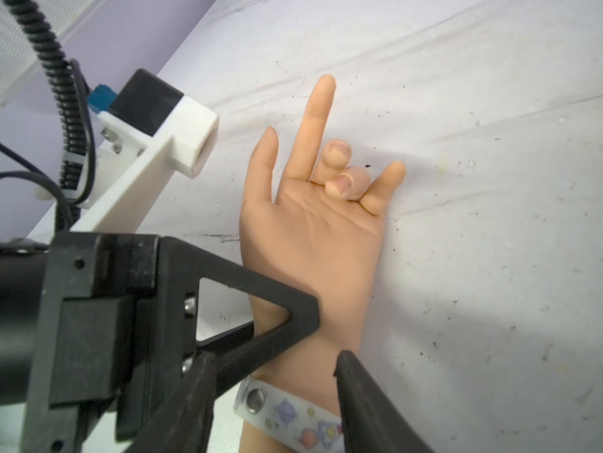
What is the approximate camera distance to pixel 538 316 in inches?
5.43

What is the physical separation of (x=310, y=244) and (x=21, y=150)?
51.6cm

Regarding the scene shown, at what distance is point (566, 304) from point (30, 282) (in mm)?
233

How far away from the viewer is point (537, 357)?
132 millimetres

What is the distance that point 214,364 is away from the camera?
91 mm

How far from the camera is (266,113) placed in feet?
0.940

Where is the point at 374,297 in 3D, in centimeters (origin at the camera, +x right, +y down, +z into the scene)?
(4.4, 4.1, 16.4)

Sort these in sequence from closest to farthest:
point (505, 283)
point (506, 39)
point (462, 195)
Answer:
point (505, 283) → point (462, 195) → point (506, 39)

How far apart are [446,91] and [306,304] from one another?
0.642ft

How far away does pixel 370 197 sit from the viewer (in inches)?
6.72

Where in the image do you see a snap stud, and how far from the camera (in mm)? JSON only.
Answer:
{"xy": [255, 396], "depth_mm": 118}

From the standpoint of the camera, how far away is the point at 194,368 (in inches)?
3.21

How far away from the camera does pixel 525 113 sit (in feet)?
0.606

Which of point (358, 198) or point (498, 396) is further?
point (358, 198)

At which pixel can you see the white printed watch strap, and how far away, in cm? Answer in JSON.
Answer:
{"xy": [288, 415], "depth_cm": 11.5}

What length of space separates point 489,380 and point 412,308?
0.042 m

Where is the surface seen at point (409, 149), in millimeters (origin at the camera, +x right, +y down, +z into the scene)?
(80, -55, 202)

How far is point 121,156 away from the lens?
12.1 centimetres

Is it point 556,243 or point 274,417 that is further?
point 556,243
